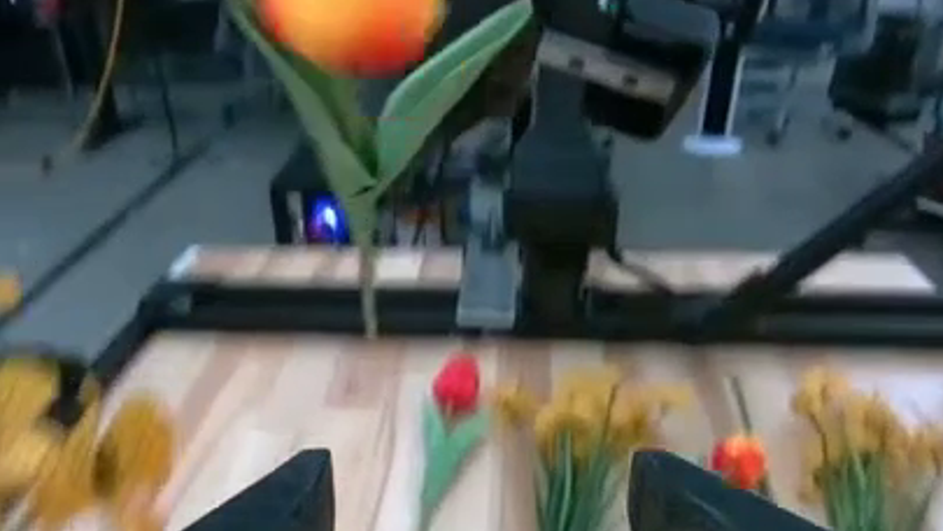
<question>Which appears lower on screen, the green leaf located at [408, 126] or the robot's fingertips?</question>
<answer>the robot's fingertips</answer>
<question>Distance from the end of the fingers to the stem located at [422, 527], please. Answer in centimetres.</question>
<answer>about 37.2 cm</answer>
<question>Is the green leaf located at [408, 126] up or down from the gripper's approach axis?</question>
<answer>up</answer>
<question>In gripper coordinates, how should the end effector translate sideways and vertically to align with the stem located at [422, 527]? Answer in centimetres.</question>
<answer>left by 0.5 cm, down by 20.5 cm</answer>
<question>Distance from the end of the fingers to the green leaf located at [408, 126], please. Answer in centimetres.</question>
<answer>about 15.7 cm</answer>
